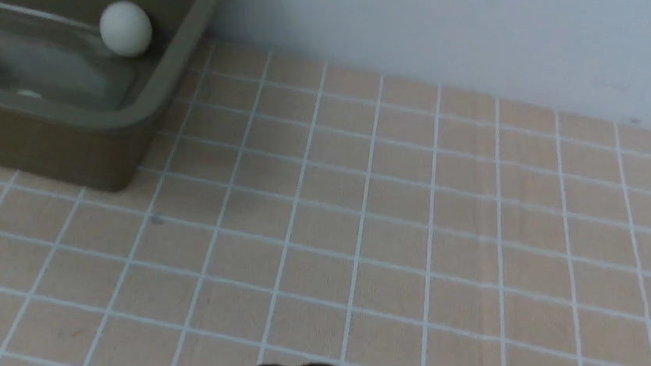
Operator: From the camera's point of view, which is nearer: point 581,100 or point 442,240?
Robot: Point 442,240
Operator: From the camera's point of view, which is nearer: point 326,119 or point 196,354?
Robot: Point 196,354
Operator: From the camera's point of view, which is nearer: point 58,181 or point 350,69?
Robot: Point 58,181
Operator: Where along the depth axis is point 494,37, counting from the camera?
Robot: Approximately 22.8 inches
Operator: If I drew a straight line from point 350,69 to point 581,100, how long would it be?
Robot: Approximately 7.5 inches
